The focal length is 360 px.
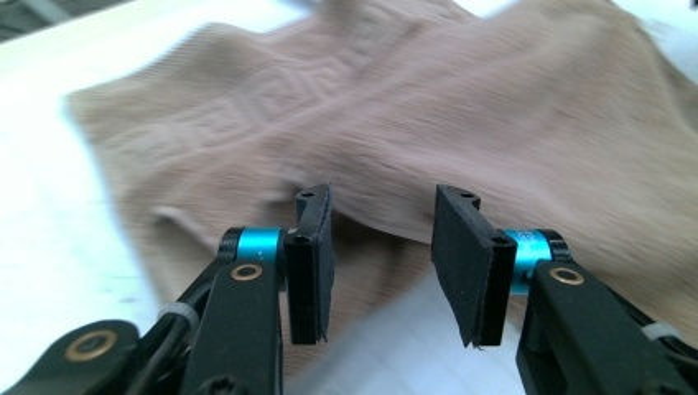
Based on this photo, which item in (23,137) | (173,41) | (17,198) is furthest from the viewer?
(173,41)

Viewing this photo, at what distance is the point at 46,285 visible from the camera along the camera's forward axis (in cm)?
17.1

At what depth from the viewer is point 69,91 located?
24.6cm

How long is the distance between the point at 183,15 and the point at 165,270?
236 millimetres

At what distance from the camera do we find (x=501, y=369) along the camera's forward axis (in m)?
0.161

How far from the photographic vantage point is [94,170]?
210 mm

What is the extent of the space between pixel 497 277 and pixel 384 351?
0.106 metres

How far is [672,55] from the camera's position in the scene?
0.300 meters

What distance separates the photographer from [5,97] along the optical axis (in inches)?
9.43

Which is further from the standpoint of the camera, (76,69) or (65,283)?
(76,69)

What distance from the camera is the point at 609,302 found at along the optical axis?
0.204ft

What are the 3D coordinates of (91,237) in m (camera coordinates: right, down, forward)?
(-0.135, 0.021, 0.186)

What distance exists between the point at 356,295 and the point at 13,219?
187mm

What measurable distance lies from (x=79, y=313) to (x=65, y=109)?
0.148 metres

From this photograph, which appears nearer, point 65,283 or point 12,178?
point 65,283

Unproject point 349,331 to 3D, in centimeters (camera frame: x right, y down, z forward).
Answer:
(0.0, 6.2, 16.6)

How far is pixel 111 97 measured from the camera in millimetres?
240
